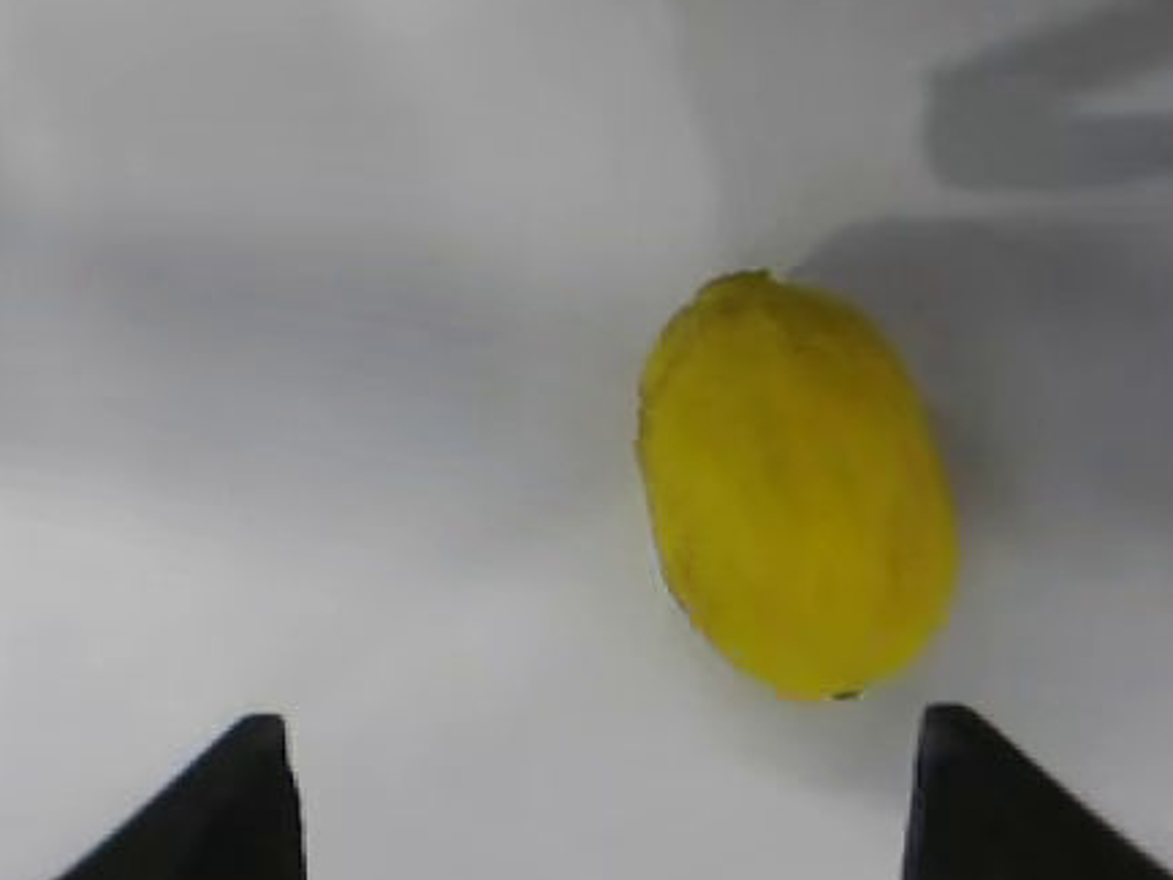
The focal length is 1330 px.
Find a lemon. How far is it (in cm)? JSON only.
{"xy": [805, 530], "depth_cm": 20.0}
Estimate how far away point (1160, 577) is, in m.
0.24
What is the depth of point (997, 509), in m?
0.25
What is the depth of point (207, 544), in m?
0.27
